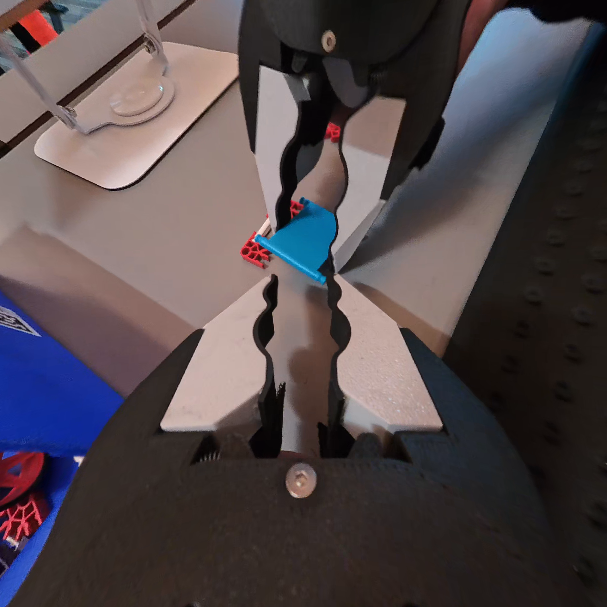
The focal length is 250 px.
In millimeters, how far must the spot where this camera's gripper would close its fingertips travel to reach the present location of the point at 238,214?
108

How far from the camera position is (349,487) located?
0.05 metres

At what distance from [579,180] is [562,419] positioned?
0.510ft

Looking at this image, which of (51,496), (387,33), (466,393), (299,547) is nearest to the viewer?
(299,547)

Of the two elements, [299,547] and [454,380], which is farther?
[454,380]

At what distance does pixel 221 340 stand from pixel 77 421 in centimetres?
8.0

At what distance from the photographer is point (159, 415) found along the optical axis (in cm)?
6.5

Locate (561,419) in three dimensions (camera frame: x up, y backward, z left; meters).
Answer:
(-0.055, -0.121, -0.122)

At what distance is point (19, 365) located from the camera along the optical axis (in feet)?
0.40

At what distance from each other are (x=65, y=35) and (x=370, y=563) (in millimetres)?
697

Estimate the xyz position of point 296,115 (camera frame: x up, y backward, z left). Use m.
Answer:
(0.093, -0.125, 0.003)

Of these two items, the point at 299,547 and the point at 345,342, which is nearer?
the point at 299,547

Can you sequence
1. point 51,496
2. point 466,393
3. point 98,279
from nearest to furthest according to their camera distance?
point 466,393, point 51,496, point 98,279

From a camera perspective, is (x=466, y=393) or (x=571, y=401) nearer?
(x=466, y=393)

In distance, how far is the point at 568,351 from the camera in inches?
5.15

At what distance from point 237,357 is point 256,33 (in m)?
0.14

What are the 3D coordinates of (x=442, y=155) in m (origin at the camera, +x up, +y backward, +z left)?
(0.125, -0.215, -0.117)

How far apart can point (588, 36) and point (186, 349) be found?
0.43 m

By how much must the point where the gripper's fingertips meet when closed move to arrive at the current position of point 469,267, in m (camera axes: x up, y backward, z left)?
(0.009, -0.024, -0.114)

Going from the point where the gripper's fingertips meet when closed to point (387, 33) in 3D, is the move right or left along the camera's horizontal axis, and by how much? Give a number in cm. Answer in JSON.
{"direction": "right", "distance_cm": 3.0}

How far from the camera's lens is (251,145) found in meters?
0.15

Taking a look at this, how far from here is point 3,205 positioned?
0.26m

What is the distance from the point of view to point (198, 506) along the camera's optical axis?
1.80 inches

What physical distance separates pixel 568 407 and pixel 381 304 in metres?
0.10

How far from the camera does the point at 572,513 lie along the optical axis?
108mm

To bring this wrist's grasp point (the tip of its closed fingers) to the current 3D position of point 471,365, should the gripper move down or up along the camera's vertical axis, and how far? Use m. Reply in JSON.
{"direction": "down", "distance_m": 0.050}

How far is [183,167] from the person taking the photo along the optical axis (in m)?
0.25
